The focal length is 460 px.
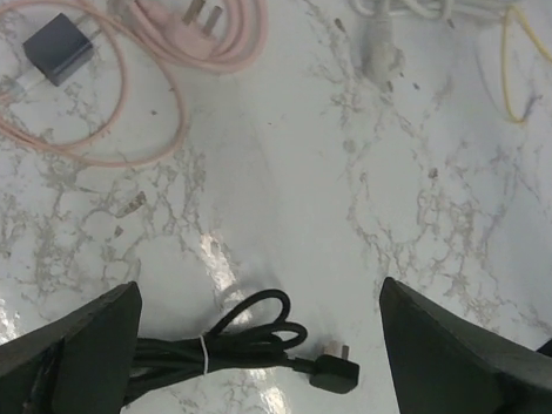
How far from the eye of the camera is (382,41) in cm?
39.7

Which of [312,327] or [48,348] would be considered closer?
[48,348]

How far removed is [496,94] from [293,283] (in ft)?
0.98

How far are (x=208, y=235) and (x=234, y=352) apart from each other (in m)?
0.09

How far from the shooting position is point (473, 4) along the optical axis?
17.61 inches

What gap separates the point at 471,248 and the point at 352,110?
0.19 meters

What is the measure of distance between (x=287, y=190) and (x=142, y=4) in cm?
17.5

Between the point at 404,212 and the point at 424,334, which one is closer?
the point at 424,334

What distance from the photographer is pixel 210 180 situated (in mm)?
361

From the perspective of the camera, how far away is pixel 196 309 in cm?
35.1

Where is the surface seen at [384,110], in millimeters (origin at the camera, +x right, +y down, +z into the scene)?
(99, -88, 430)

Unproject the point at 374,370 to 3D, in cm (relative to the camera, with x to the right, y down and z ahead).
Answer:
(8.9, 14.9, 41.3)

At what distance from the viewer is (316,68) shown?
1.325 ft

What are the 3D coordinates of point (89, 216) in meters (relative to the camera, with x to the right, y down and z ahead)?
(-0.132, 0.007, 0.324)

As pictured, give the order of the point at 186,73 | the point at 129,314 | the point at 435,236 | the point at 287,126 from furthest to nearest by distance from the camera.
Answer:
the point at 435,236 → the point at 287,126 → the point at 186,73 → the point at 129,314

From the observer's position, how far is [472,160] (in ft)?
1.54

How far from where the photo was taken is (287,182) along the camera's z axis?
15.23 inches

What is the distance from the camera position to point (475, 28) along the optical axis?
480 millimetres

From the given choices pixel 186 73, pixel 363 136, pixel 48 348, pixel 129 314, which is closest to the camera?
pixel 48 348

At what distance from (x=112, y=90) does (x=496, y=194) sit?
0.38m

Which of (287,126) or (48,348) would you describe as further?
(287,126)

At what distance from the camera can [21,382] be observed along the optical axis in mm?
74

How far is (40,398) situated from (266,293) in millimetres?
266
